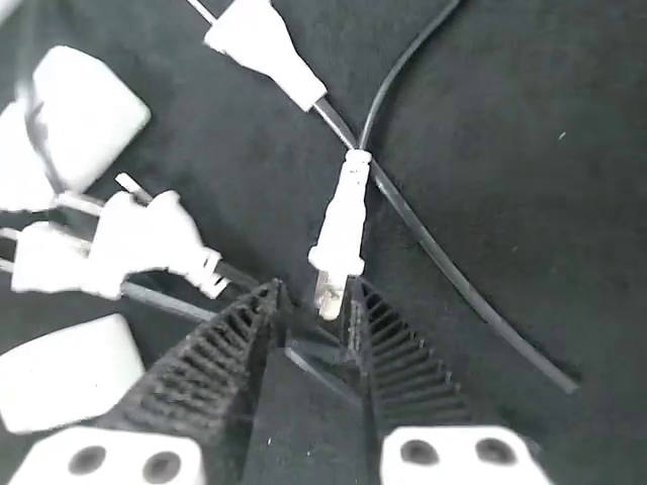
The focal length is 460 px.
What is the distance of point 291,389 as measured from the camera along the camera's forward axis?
17.4cm

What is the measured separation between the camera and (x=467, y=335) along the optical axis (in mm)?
162

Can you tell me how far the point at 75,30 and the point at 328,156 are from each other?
0.332 ft

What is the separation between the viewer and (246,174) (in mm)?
164

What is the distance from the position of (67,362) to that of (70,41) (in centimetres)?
11.5

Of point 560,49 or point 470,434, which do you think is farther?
point 560,49

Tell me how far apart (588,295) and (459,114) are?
0.074 meters

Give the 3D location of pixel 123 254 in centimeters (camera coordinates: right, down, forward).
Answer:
(-6.3, 0.6, 15.0)

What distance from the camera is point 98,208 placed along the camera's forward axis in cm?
14.8

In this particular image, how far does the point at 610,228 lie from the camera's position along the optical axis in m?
0.150

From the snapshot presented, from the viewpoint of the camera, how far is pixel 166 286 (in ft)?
0.569

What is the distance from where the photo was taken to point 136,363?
171 mm

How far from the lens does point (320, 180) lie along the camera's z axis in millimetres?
161

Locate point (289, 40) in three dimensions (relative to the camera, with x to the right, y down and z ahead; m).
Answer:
(-0.009, -0.063, 0.150)

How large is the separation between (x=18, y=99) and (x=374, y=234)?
0.405ft

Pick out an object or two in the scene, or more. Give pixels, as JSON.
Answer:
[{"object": "slim white plug", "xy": [340, 227]}]

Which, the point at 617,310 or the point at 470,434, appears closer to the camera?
the point at 470,434
